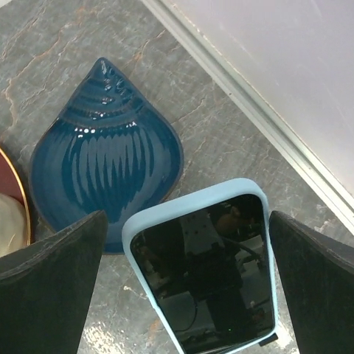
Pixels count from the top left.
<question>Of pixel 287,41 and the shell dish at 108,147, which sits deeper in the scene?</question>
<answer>the shell dish at 108,147</answer>
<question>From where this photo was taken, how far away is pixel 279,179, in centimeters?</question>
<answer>about 33.1 cm</answer>
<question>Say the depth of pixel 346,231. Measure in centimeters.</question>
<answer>about 31.8 cm</answer>
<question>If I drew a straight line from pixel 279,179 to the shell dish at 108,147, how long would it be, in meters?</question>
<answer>about 0.199 m</answer>
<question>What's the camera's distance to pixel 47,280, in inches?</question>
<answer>about 3.6 in</answer>
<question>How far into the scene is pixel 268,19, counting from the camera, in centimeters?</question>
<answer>about 27.5 cm</answer>
